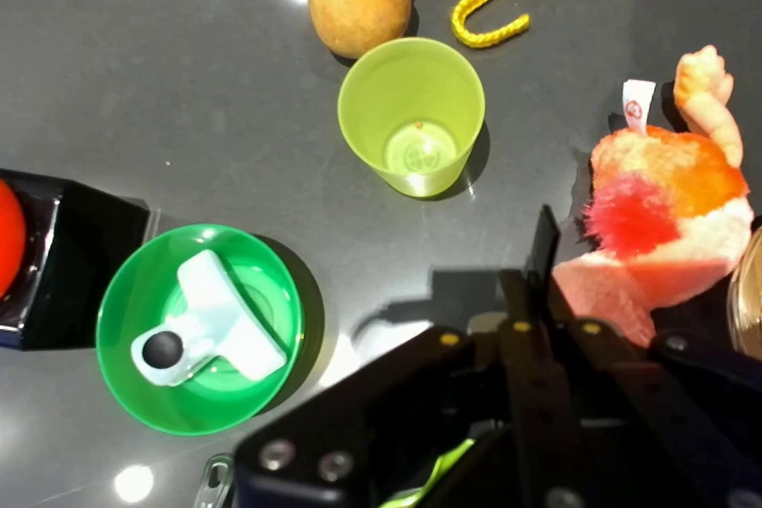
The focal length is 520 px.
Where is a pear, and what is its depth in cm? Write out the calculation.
Pixel: (362, 22)
Opposite edges: (315, 29), (408, 29)
Size in pixels = 408 − 315 = 93 px
Actual size ≈ 6.1 cm
Distance = focal length × actual size / size in pixels = 520 × 6.1 / 93 = 34.1 cm
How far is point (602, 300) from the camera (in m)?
0.268
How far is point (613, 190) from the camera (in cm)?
27.9
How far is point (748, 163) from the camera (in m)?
0.340
